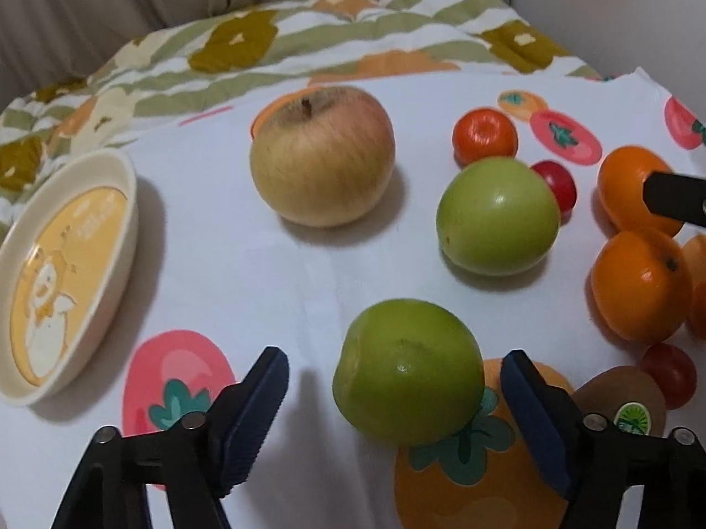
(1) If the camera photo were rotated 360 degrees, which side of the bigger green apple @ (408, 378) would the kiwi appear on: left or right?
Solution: right
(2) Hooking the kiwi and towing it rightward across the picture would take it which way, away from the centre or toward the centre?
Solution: away from the centre
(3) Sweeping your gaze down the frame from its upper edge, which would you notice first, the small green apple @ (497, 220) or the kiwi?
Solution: the small green apple
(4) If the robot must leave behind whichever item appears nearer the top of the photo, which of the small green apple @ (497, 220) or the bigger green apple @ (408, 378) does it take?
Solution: the bigger green apple
